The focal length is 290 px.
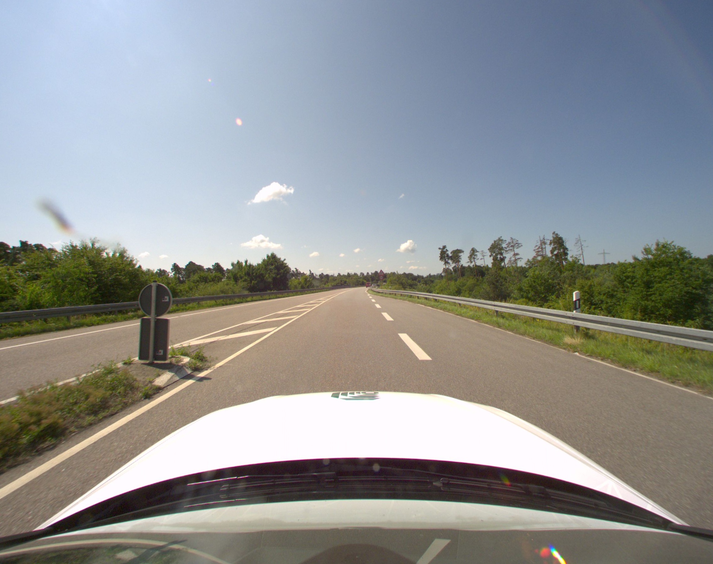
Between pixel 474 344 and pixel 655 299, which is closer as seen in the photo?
pixel 474 344

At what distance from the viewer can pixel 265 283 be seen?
40.1 metres

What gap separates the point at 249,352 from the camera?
250 inches

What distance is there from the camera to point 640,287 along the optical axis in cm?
2463

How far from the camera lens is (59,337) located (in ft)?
27.3

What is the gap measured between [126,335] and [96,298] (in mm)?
9343

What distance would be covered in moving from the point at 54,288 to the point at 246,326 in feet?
39.0

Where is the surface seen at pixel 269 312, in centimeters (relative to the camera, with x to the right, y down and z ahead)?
(-463, 161, 1520)

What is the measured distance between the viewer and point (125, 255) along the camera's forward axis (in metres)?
20.8

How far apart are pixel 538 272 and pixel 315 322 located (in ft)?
117

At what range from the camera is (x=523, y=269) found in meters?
45.9

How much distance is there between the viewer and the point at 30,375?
4778mm

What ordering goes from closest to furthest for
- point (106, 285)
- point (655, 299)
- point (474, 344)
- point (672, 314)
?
point (474, 344), point (106, 285), point (672, 314), point (655, 299)

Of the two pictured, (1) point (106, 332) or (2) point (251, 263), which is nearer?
(1) point (106, 332)

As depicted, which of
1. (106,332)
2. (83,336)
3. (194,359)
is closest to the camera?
(194,359)

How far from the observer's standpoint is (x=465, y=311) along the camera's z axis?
13415 mm

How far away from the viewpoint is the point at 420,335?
8412 mm

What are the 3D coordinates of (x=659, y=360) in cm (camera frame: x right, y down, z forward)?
(521, 133, 510)

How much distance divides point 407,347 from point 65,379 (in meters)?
6.31

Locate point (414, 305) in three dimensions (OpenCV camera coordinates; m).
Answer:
(3.73, 1.53, 19.00)

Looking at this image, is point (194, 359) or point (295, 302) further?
point (295, 302)

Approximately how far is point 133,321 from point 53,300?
12.8 feet

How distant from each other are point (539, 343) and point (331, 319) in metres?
7.37
